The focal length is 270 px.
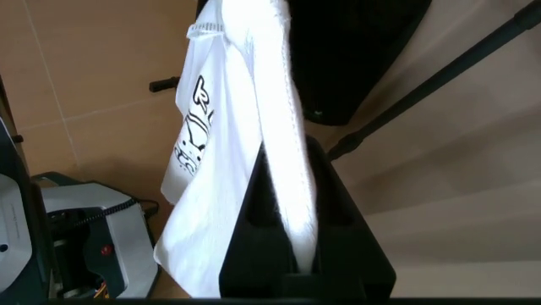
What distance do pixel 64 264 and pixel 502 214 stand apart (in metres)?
1.116

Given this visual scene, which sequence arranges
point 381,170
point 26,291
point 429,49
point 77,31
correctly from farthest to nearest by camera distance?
point 77,31, point 381,170, point 429,49, point 26,291

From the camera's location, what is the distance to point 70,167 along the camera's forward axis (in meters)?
1.013

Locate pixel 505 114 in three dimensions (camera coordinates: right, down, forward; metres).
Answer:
(0.424, -0.069, 0.481)

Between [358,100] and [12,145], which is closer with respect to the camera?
[12,145]

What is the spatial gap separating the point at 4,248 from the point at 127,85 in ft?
3.434

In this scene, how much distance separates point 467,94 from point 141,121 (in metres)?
1.137

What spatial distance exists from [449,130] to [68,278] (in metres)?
1.077

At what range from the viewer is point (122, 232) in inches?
32.38

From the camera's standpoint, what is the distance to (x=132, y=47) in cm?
125.3

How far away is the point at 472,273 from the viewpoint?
2.300 feet

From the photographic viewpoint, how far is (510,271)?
1.983 ft

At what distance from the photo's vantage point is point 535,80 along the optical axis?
430 mm

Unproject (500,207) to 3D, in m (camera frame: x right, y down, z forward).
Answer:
(0.476, 0.113, 0.551)

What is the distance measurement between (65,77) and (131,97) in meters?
0.261

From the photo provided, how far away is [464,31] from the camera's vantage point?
49.2 centimetres

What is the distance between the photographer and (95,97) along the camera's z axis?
1.129 meters

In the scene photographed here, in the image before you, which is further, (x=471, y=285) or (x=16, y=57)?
(x=16, y=57)

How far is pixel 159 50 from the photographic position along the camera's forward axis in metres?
1.297

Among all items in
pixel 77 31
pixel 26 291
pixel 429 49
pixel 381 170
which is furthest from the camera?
pixel 77 31

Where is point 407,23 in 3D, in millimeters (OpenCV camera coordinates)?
(278, -262, 543)

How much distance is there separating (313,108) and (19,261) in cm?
64.7

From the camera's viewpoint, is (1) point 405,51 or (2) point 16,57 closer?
(1) point 405,51
